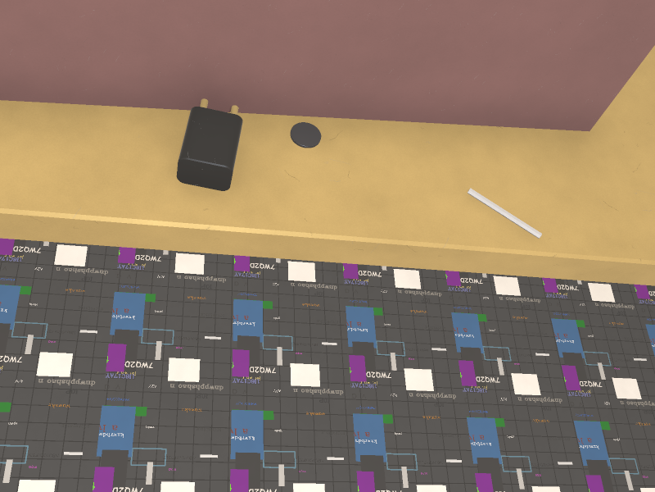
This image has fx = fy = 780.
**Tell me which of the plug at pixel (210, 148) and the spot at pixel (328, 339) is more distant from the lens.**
spot at pixel (328, 339)

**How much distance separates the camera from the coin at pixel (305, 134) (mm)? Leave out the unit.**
502

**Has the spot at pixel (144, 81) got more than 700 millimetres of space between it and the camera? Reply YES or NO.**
NO.

